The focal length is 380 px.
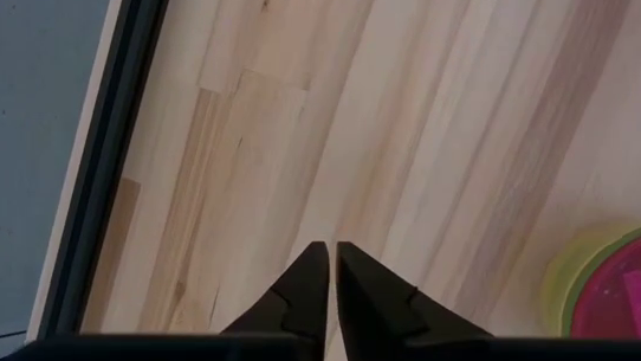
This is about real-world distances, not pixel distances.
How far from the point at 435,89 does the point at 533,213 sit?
99 millimetres

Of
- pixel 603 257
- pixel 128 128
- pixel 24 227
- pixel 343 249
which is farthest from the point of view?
pixel 24 227

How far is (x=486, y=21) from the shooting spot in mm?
241

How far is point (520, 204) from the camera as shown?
0.24 metres

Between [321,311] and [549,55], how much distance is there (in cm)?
24.0

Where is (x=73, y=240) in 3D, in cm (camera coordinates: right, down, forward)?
(-17.0, 4.2, 25.3)

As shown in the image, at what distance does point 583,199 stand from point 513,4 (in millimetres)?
127

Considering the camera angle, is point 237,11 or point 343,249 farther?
point 237,11

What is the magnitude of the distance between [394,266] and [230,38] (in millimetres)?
188

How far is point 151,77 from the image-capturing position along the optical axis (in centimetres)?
26.4

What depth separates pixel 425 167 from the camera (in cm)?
24.8

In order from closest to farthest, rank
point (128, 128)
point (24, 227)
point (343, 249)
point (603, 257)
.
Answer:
point (343, 249) < point (603, 257) < point (128, 128) < point (24, 227)

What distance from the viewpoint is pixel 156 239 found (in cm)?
26.8

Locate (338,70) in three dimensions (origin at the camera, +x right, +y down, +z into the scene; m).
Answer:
(0.012, -0.071, 0.253)

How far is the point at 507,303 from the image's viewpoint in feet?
0.82

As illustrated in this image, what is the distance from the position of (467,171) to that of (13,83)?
5.068 feet

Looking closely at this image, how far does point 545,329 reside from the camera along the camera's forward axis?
0.25 m

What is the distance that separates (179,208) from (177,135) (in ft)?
0.17

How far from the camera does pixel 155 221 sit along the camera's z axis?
26.8cm

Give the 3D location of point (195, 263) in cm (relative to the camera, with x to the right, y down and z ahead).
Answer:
(-8.9, 5.9, 26.6)

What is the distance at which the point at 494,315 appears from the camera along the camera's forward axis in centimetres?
25.0

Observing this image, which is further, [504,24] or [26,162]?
[26,162]
